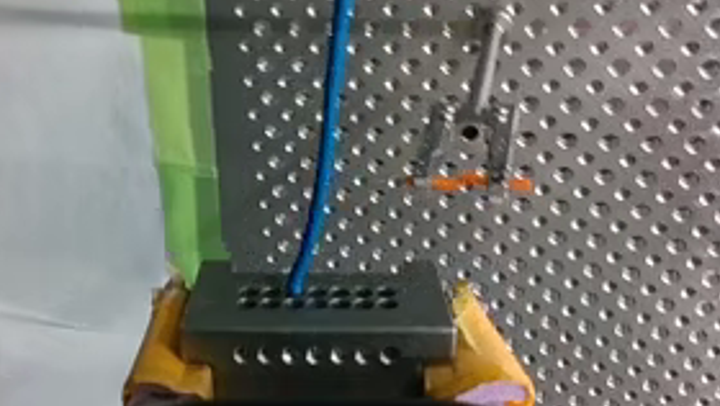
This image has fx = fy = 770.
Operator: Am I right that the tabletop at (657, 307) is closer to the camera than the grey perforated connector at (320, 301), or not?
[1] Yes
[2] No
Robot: 2
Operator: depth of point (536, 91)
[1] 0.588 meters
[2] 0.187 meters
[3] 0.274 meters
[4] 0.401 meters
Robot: 4
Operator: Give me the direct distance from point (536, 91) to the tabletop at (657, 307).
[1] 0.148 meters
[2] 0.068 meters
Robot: 1
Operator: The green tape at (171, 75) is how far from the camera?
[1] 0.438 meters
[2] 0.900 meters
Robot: 1
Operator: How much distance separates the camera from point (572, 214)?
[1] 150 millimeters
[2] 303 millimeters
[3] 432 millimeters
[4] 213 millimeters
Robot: 3
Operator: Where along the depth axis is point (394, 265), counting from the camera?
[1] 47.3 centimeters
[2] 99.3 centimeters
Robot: 1
